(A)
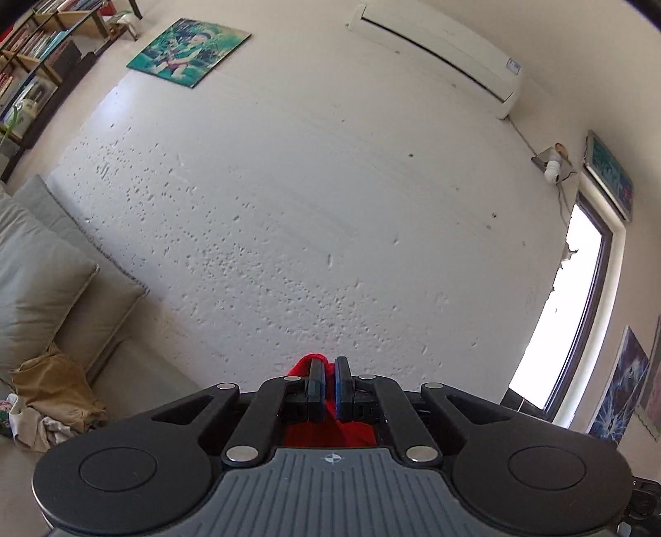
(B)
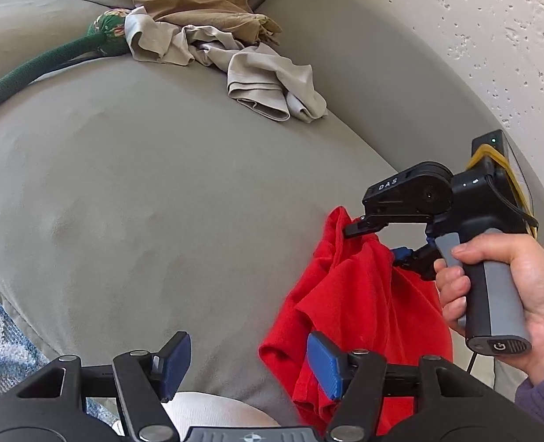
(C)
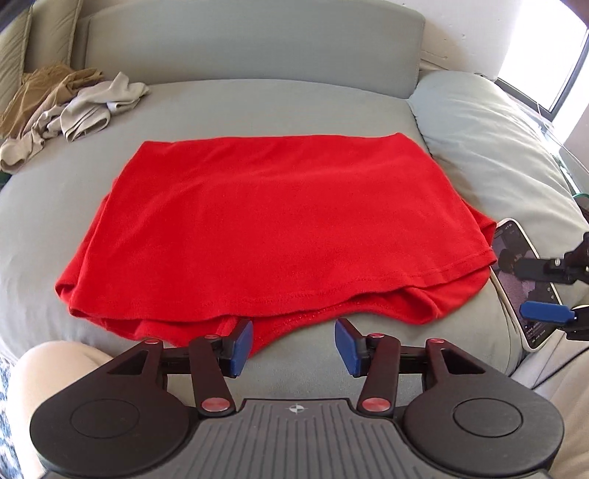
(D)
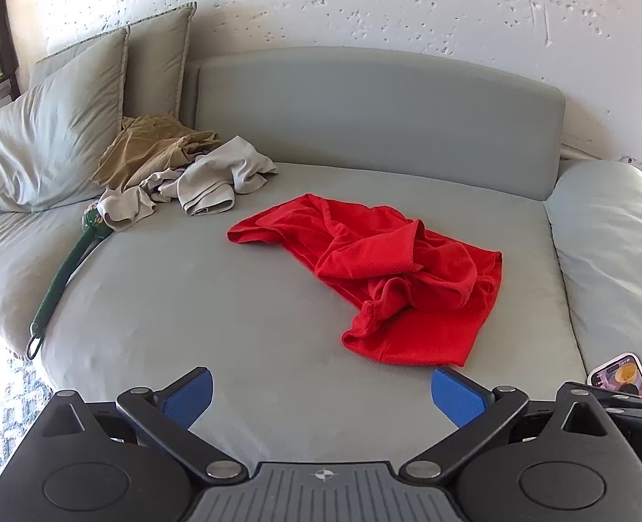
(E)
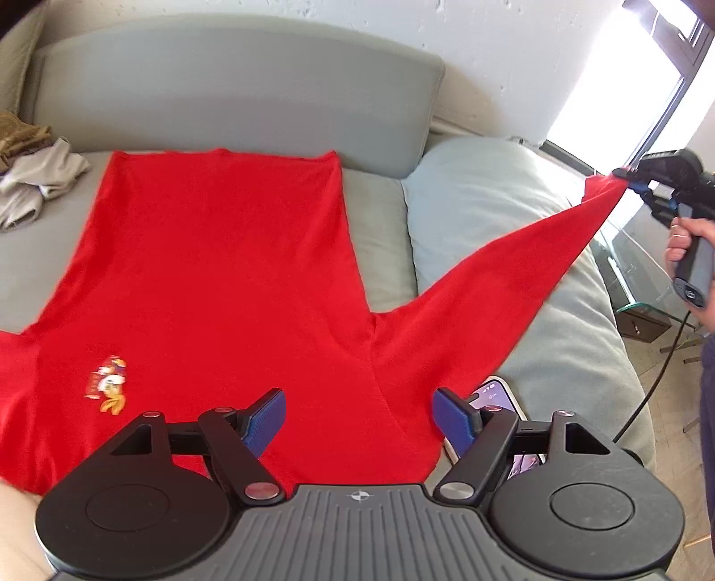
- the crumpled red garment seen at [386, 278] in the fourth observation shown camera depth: 38.2 cm.
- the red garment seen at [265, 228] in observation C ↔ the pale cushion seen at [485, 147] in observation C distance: 40.0 cm.
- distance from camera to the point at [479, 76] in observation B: 62.0 cm.
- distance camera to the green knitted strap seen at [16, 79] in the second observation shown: 24.8 cm.
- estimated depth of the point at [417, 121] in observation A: 105.5 cm.
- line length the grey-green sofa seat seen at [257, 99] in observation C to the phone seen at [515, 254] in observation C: 47.6 cm.
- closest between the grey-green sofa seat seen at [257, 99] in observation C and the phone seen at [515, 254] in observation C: The phone.
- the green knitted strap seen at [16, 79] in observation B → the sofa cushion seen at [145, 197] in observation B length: 22.1 cm.
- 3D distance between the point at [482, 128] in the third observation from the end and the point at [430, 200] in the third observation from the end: 26.5 cm.
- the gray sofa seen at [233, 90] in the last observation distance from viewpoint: 44.3 cm.
